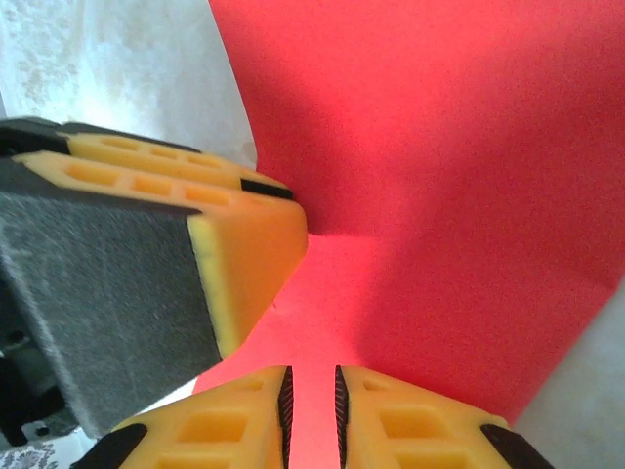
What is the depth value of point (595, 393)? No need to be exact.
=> around 0.07 metres
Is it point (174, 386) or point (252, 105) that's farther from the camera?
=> point (252, 105)
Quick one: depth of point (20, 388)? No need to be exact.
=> around 0.09 metres
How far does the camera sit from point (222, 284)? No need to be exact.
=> around 0.08 metres
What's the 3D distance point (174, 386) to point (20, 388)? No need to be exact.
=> around 0.04 metres
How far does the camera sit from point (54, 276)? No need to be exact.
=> around 0.07 metres
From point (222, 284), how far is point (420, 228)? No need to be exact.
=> around 0.05 metres
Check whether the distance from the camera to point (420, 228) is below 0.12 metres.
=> yes
